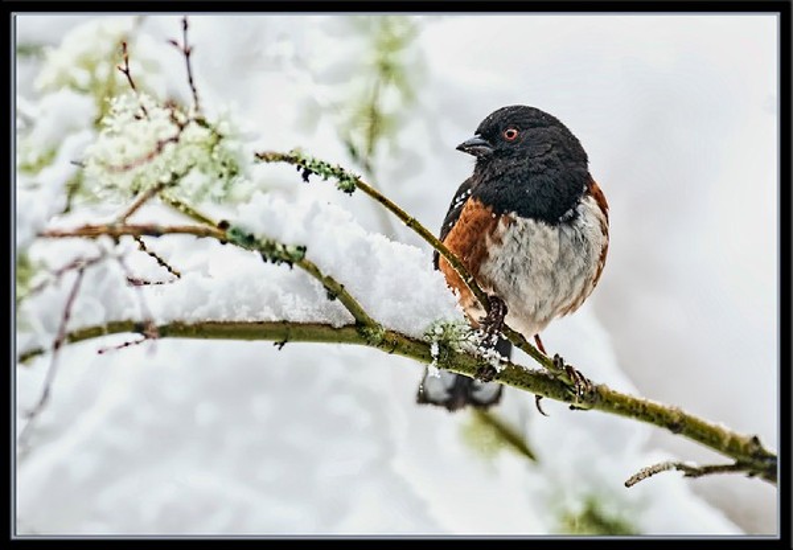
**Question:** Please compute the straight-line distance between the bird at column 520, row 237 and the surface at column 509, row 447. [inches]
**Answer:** 4.8

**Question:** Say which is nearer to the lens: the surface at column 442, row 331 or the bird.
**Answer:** surface at column 442, row 331

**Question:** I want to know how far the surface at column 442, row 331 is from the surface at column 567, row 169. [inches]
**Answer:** 7.3

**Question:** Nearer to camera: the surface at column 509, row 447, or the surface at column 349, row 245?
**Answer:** surface at column 349, row 245

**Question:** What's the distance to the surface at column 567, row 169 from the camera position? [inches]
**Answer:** 27.4

